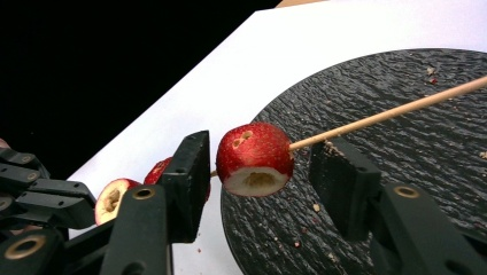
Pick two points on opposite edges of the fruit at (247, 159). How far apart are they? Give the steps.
Real size ≈ 2.9 cm
Edges: (216, 159), (293, 159)
Apparent size = 293 - 216 = 77 px
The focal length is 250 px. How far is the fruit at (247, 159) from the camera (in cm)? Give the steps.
Distance from the camera = focal length * real size / apparent size = 250 * 2.9 / 77 = 9.4 cm
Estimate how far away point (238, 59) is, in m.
0.437
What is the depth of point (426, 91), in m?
0.174
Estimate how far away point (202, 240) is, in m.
0.210
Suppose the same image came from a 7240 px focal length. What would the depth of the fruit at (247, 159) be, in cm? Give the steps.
Distance from the camera = focal length * real size / apparent size = 7240 * 2.9 / 77 = 272.7 cm
